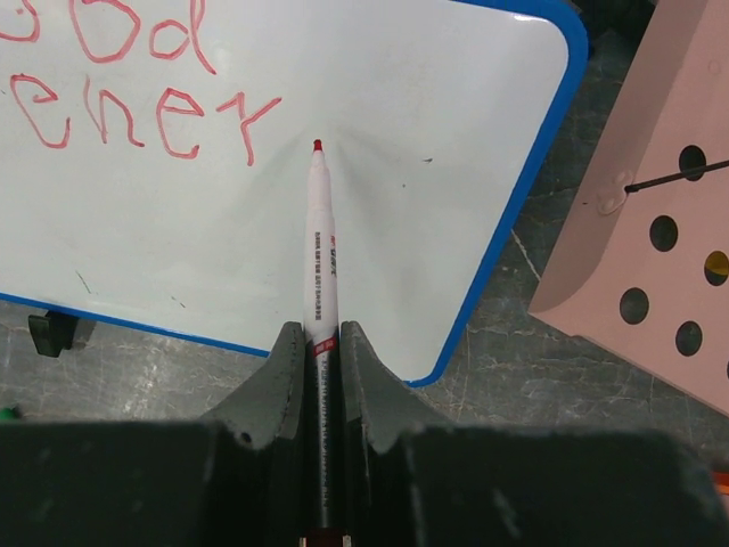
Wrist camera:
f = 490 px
In this image, which is closer: the red marker at x=320, y=239 or the spot at x=699, y=353?
(A) the red marker at x=320, y=239
(B) the spot at x=699, y=353
(A) the red marker at x=320, y=239
In this image, which is closer: the spot at x=221, y=154 or the spot at x=2, y=332?
(A) the spot at x=221, y=154
(B) the spot at x=2, y=332
(A) the spot at x=221, y=154
In this image, which is closer: the spot at x=246, y=300 or the spot at x=391, y=46?
(A) the spot at x=391, y=46
(B) the spot at x=246, y=300
(A) the spot at x=391, y=46
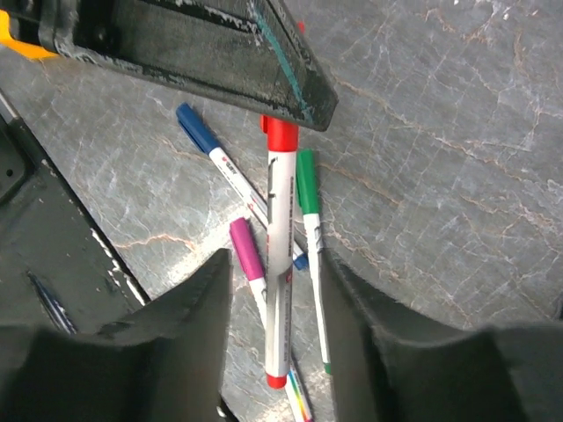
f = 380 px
In this image, which is closer: the red marker at x=279, y=255 or the spot at x=383, y=74?
(A) the red marker at x=279, y=255
(B) the spot at x=383, y=74
(A) the red marker at x=279, y=255
In this image, which is closer: the spot at x=46, y=291 or the spot at x=208, y=321?
(A) the spot at x=208, y=321
(B) the spot at x=46, y=291
(A) the spot at x=208, y=321
In this image, which is closer: the spot at x=496, y=68 or the spot at x=387, y=315?
(A) the spot at x=496, y=68
(B) the spot at x=387, y=315
(B) the spot at x=387, y=315
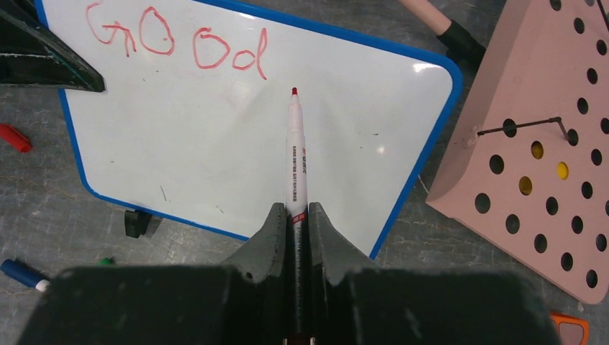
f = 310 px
In this image, which is closer: the spot at x=233, y=134 or the spot at x=225, y=233?
(A) the spot at x=233, y=134
(B) the spot at x=225, y=233
(A) the spot at x=233, y=134
In this image, which is closer: the spot at x=54, y=40 or the slim red marker at x=296, y=143?
(A) the spot at x=54, y=40
(B) the slim red marker at x=296, y=143
(B) the slim red marker at x=296, y=143
In this image, which is closer: the spot at x=242, y=171 or the spot at x=433, y=73?
(A) the spot at x=433, y=73
(B) the spot at x=242, y=171
(A) the spot at x=433, y=73
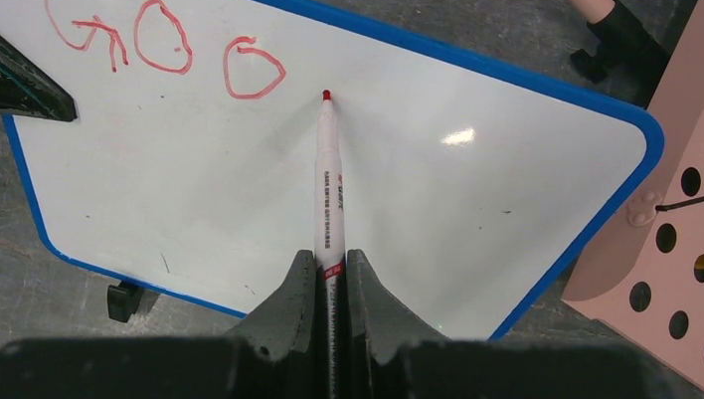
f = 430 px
In this image, which is closer: the spot at x=51, y=206 or the white red-tipped marker at x=329, y=188?
(A) the spot at x=51, y=206
(B) the white red-tipped marker at x=329, y=188
(B) the white red-tipped marker at x=329, y=188
In this image, which is closer: the spot at x=340, y=45 or the spot at x=72, y=135?
(A) the spot at x=340, y=45
(B) the spot at x=72, y=135
(A) the spot at x=340, y=45
In this image, which is closer: the spot at x=690, y=3 or the spot at x=54, y=246?
(A) the spot at x=690, y=3
(B) the spot at x=54, y=246
(B) the spot at x=54, y=246
